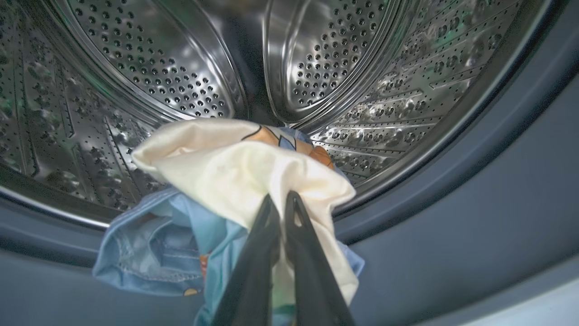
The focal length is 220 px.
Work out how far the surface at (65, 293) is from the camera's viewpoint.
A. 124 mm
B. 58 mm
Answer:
A
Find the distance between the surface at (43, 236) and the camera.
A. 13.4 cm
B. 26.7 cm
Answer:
A
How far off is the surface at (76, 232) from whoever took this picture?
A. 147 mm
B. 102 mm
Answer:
A
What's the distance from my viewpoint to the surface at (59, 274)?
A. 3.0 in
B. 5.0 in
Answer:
B
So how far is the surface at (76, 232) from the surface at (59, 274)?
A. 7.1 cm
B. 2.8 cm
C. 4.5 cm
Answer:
B
